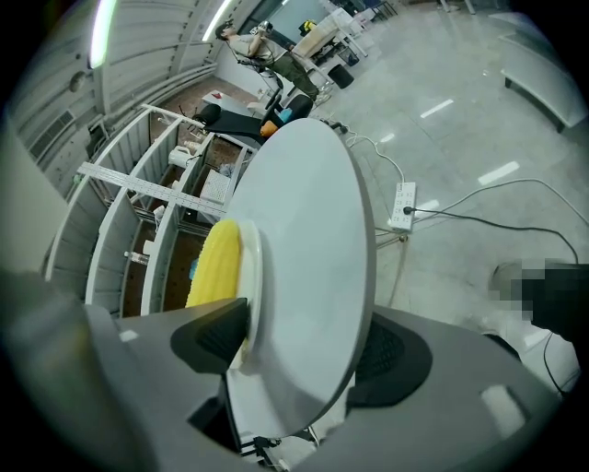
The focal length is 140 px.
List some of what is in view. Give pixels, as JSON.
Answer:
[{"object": "plate", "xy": [250, 277]}]

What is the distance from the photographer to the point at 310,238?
2.86 inches

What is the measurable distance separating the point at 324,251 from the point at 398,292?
25.49 inches

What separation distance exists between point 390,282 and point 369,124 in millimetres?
1071

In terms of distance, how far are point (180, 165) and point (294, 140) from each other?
1536 mm

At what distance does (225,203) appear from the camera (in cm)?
108.3

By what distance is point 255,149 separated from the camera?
145.3 centimetres

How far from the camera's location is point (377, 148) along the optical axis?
726 mm

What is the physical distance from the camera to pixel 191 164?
0.964 metres

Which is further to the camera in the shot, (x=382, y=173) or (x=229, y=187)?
(x=229, y=187)

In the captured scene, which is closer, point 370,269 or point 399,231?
point 370,269

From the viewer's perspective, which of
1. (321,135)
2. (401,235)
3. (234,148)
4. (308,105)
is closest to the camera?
(321,135)

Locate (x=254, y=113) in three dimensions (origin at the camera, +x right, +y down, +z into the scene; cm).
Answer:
(-68.6, -195.3, 179.1)

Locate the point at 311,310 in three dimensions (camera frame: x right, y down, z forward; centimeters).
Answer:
(0.7, 3.5, 5.9)

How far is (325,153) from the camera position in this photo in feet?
0.267

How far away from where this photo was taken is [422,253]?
45.6 centimetres

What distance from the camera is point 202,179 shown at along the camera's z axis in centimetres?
153.5
